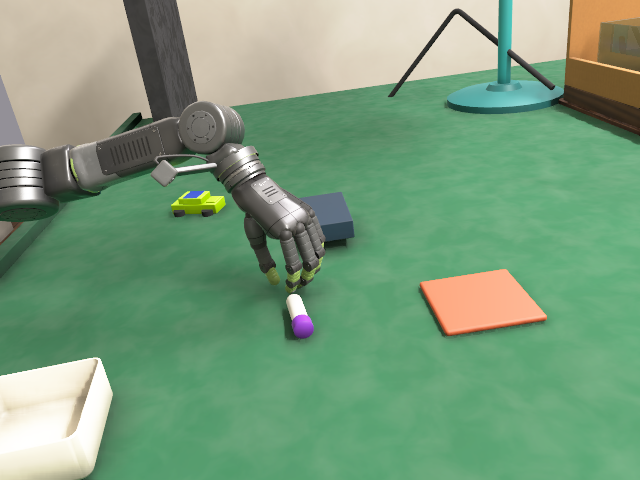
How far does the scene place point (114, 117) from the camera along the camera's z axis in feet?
9.403

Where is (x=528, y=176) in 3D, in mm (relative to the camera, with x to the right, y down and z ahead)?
(391, -119, 1034)

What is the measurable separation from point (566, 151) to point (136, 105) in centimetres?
230.8

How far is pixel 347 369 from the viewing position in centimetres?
59.2

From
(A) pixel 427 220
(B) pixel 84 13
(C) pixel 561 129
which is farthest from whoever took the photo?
(B) pixel 84 13

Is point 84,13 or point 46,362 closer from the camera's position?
point 46,362

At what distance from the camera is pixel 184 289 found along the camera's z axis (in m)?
0.798

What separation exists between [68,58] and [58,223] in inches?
77.35

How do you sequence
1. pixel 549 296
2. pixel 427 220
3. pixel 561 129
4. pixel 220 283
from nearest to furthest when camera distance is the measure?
pixel 549 296 → pixel 220 283 → pixel 427 220 → pixel 561 129

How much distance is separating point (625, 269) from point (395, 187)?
45.9cm

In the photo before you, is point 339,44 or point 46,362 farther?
point 339,44

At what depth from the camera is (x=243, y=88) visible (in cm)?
286.9

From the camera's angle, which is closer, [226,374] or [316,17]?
[226,374]

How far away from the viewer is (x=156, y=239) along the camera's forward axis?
0.978 m

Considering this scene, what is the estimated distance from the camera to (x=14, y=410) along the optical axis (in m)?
0.588

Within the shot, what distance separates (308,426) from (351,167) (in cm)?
76.8

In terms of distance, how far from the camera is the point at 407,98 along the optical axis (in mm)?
1775

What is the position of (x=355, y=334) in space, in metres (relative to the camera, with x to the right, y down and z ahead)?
(0.042, 0.111, 0.648)

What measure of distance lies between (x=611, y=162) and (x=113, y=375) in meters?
0.942

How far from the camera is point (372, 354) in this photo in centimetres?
61.0

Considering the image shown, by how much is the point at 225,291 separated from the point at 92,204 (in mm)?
571

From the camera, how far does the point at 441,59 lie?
2.906m

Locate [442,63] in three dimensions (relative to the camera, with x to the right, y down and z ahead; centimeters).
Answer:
(64.7, -93.2, 291.5)
